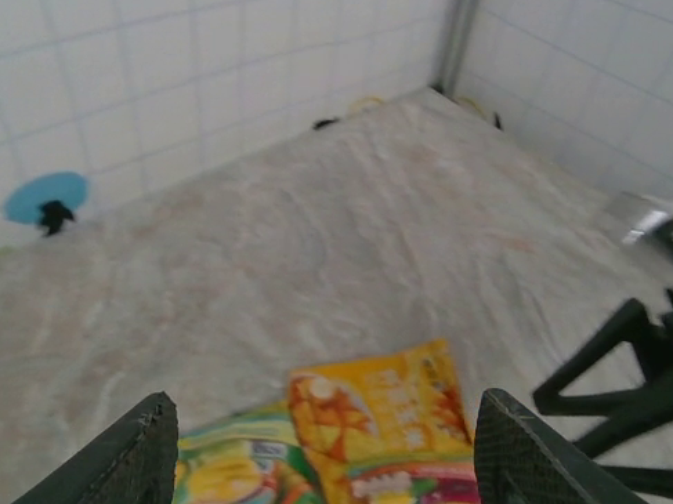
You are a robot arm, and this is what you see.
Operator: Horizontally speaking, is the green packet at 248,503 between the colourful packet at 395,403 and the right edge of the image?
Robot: No
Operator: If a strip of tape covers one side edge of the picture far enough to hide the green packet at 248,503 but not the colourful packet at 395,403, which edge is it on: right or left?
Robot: Left
